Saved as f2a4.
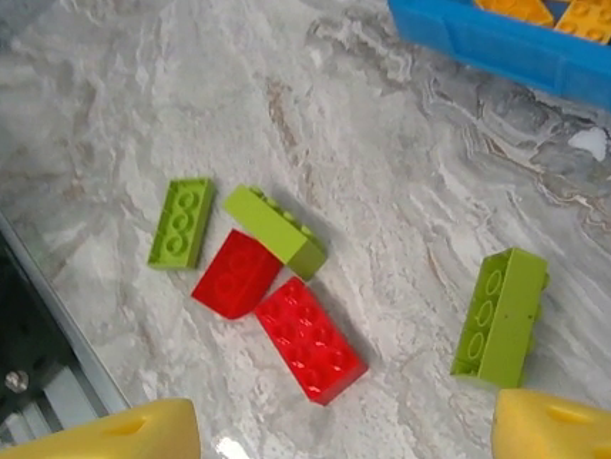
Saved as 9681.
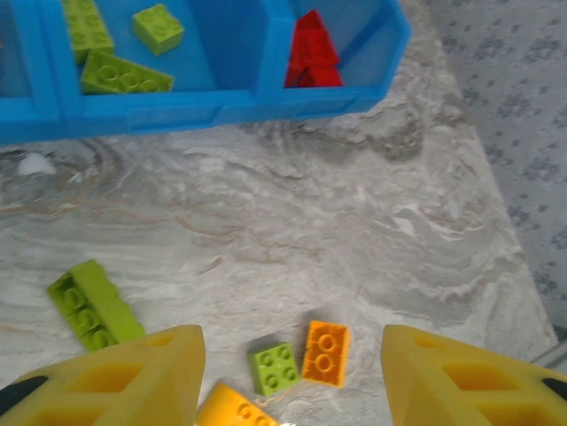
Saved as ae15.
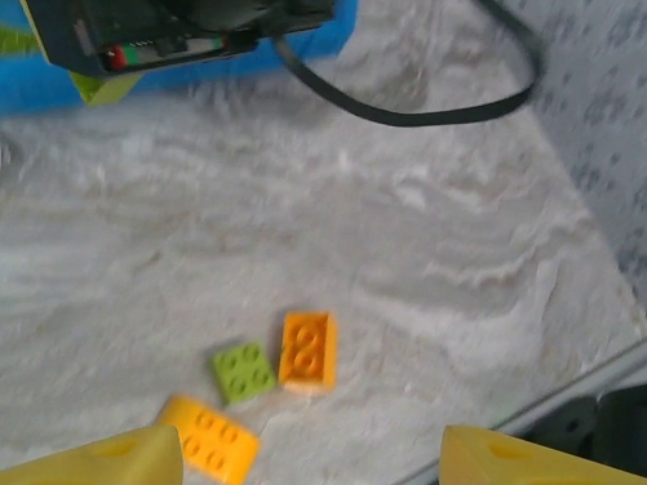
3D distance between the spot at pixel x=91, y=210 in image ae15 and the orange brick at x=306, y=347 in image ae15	168 millimetres
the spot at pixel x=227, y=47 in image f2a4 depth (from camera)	447 millimetres
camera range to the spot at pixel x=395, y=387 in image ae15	372 millimetres
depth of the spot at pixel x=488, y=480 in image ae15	69 millimetres
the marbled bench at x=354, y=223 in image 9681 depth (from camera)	375 millimetres
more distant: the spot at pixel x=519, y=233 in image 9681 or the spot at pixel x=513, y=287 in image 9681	the spot at pixel x=519, y=233 in image 9681
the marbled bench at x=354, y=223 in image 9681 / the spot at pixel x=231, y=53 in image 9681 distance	206 millimetres
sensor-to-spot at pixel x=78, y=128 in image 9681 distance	236 millimetres
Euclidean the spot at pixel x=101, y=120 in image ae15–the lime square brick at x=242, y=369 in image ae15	204 millimetres
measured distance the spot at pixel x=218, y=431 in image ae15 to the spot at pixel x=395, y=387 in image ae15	142 millimetres
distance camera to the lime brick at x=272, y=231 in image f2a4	318 millimetres
